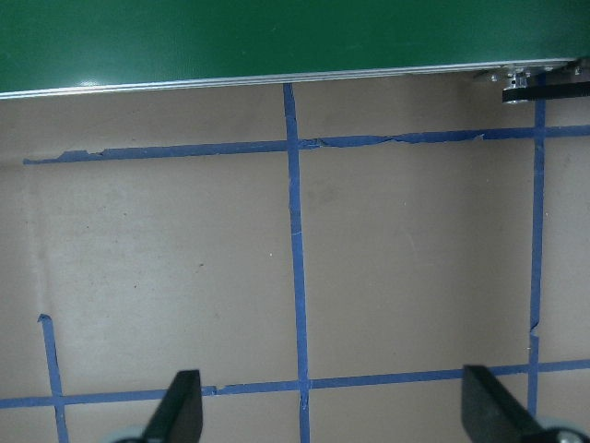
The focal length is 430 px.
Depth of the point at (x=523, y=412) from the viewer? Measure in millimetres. 114 mm
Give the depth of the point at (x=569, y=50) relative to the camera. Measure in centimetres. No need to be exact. 33 cm
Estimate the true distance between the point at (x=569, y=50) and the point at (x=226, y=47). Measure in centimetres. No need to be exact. 26 cm
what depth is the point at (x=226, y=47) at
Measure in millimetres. 324 mm
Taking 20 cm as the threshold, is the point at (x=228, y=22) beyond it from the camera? yes
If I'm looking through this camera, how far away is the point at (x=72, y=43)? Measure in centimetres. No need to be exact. 32 cm
